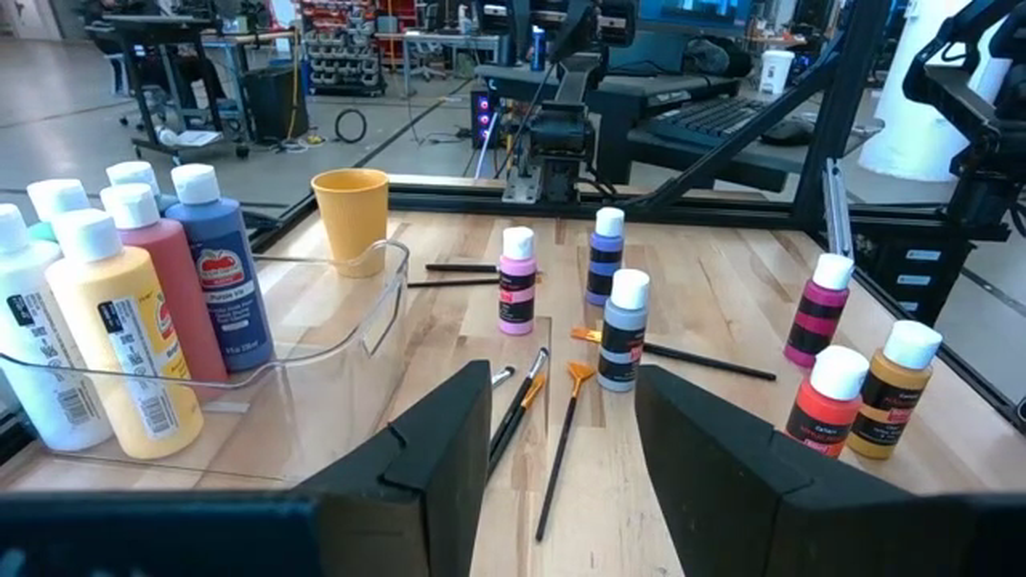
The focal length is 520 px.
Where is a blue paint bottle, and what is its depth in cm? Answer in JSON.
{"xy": [209, 213], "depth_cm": 36.0}
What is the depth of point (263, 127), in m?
3.511
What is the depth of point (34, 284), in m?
0.278
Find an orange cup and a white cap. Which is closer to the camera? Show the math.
Orange cup: at (350, 189), depth ≈ 56.9 cm
White cap: at (914, 342), depth ≈ 32.3 cm
Comparison: 32.3 < 56.9
Closer: white cap
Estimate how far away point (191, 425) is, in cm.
33.5
